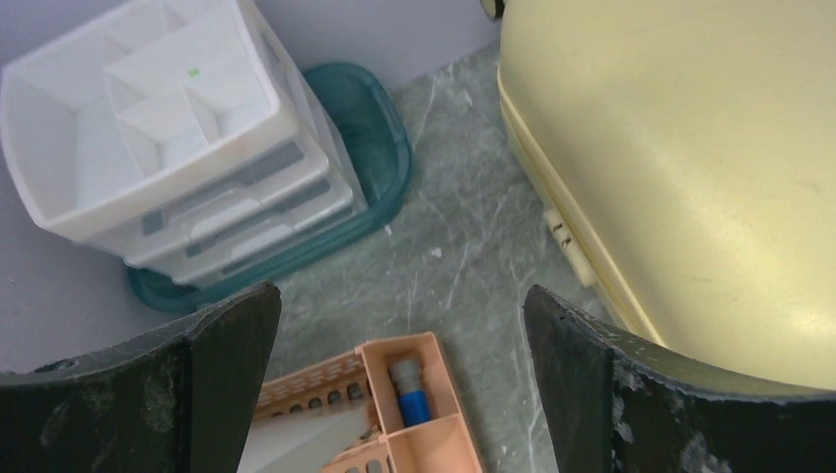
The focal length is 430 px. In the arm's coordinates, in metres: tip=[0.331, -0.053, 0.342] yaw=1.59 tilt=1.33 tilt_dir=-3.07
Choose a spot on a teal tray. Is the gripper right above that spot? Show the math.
Teal tray: at (380, 148)
Going straight down, the gripper lands at: (484, 387)
Offset right in the picture ≈ -0.120 m
Offset up in the picture ≈ 0.306 m
Picture right, in the arm's axes = (cos(yaw), sin(yaw)) = (cos(1.59), sin(1.59)) = (-0.019, 1.000)
Picture up, in the arm's axes = (-sin(yaw), cos(yaw)) = (-1.000, -0.019)
Move = offset right × picture right + offset up × picture up = -0.120 × (-0.019, 1.000) + 0.306 × (-1.000, -0.019) = (-0.304, -0.126) m
New position = tip + move = (0.331, -0.053) + (-0.304, -0.126) = (0.027, -0.179) m
Length of the move = √((-0.304)² + (-0.126)²) = 0.329 m
Lined up (within 0.02 m)? 0.329 ≥ 0.02, so no
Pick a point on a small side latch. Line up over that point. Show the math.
Small side latch: at (562, 232)
Going straight down, the gripper lands at: (484, 387)
Offset right in the picture ≈ 0.086 m
Offset up in the picture ≈ 0.123 m
Picture right, in the arm's axes = (cos(yaw), sin(yaw)) = (cos(1.59), sin(1.59)) = (-0.019, 1.000)
Picture up, in the arm's axes = (-sin(yaw), cos(yaw)) = (-1.000, -0.019)
Move = offset right × picture right + offset up × picture up = 0.086 × (-0.019, 1.000) + 0.123 × (-1.000, -0.019) = (-0.125, 0.084) m
New position = tip + move = (0.331, -0.053) + (-0.125, 0.084) = (0.206, 0.031) m
Length of the move = √((-0.125)² + 0.084²) = 0.151 m
Lined up before moving (within 0.02 m)? 0.151 ≥ 0.02, so no
